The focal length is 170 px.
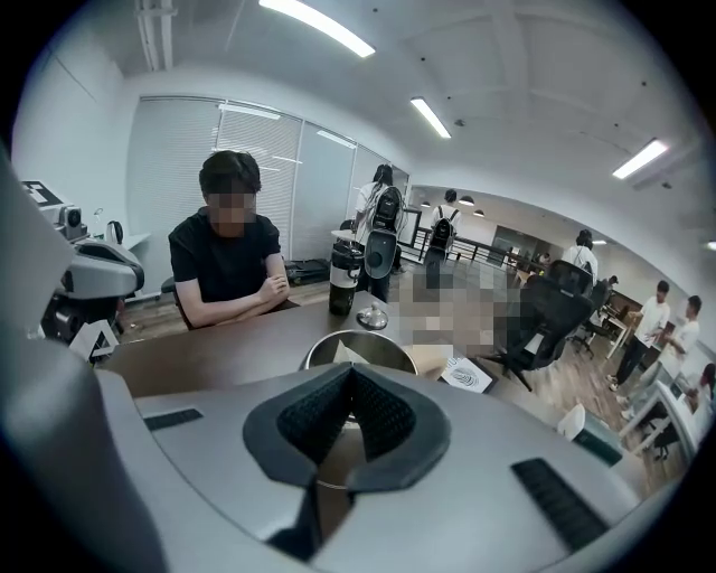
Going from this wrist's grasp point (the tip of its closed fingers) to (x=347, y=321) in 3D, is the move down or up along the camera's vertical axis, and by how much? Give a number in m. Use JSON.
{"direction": "down", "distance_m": 0.063}

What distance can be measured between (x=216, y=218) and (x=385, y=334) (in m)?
0.658

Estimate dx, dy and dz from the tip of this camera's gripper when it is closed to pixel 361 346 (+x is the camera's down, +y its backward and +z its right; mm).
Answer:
(19, -73, 15)

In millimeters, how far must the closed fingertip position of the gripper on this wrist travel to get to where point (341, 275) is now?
339

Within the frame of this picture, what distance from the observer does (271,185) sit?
6.653 feet

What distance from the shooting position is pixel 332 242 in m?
3.142

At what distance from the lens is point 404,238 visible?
79.44 inches

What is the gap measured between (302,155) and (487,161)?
3827 millimetres

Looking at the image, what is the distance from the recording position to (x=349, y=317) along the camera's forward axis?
501 mm

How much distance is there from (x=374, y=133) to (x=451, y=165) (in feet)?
6.571

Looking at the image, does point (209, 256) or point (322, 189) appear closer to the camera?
point (209, 256)

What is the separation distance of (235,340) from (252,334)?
43 millimetres

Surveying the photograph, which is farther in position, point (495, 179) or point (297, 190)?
point (495, 179)

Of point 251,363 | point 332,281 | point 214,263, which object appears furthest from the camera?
point 214,263

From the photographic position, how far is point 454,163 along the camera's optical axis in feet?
10.473

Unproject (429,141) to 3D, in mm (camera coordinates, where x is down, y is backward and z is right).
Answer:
(-3564, -3378, 1891)

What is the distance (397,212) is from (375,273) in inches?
24.93

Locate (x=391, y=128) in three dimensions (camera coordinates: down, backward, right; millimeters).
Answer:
(-3336, -2893, 789)

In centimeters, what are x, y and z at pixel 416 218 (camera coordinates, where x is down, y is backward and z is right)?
(-74.4, -187.0, 73.3)

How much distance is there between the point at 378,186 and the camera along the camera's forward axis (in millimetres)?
1562

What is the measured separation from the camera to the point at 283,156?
76.88 inches

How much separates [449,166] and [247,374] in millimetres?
4899

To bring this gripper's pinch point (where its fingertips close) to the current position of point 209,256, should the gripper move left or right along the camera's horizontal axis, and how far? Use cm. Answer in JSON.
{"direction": "left", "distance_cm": 53.6}

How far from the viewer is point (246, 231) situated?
60.0 centimetres

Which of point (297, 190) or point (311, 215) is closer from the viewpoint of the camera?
point (297, 190)

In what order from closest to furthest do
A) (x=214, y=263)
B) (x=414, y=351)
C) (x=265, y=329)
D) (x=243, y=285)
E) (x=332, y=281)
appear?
1. (x=414, y=351)
2. (x=265, y=329)
3. (x=332, y=281)
4. (x=214, y=263)
5. (x=243, y=285)

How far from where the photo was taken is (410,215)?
190.9 centimetres
